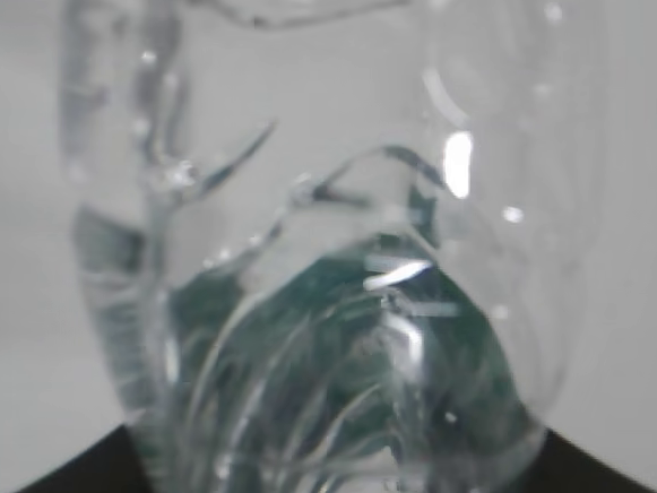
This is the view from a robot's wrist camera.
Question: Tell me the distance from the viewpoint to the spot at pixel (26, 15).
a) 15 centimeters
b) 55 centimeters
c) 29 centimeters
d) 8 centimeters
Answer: c

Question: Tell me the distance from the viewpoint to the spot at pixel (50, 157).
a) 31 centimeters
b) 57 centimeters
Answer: a

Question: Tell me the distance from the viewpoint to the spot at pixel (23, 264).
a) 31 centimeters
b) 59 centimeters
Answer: a

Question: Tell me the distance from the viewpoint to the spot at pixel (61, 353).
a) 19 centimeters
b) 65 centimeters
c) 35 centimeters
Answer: c

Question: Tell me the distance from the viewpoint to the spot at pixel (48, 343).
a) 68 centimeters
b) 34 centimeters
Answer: b

